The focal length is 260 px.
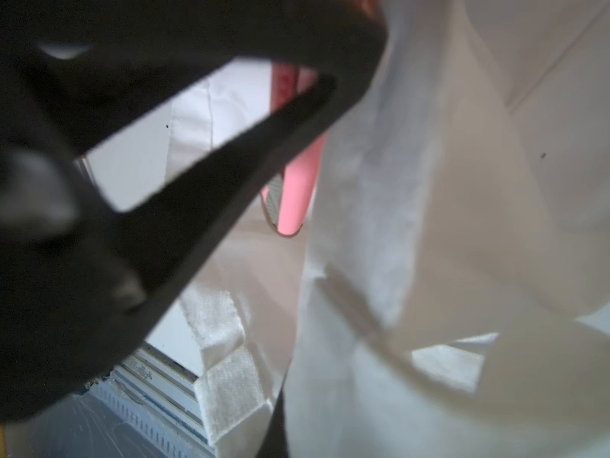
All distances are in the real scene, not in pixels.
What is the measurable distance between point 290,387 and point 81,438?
62.2cm

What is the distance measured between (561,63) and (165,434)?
1.795 ft

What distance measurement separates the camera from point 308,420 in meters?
0.067

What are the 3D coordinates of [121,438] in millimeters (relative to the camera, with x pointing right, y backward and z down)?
(-290, -403, 307)

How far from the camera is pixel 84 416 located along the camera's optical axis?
0.438 m

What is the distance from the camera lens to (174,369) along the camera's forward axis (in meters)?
0.345

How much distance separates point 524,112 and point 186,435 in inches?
18.92

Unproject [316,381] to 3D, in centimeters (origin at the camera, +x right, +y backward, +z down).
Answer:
(0.3, -8.0, 4.4)

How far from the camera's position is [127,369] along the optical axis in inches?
15.16

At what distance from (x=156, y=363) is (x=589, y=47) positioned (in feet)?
1.675

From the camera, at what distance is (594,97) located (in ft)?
0.513

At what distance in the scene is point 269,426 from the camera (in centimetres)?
6.5

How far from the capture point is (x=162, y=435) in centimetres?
36.5

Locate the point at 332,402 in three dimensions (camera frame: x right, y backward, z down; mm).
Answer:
(8, -73, 46)

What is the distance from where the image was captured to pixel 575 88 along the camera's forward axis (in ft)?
0.520

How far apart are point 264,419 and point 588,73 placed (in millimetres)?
283

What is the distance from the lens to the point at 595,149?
0.525 feet
